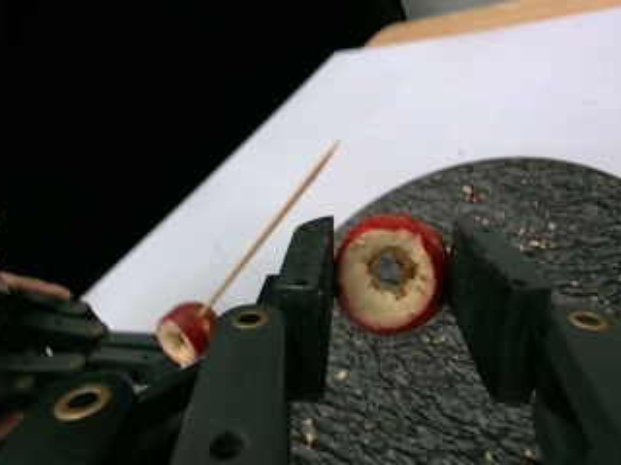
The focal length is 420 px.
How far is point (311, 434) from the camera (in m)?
0.195
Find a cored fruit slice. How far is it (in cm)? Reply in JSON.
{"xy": [412, 276], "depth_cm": 10.5}
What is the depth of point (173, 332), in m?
0.205
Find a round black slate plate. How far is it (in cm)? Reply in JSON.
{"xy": [406, 411], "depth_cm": 18.6}
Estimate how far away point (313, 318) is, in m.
0.077
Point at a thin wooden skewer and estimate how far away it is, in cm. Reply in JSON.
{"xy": [325, 159], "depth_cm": 41.0}
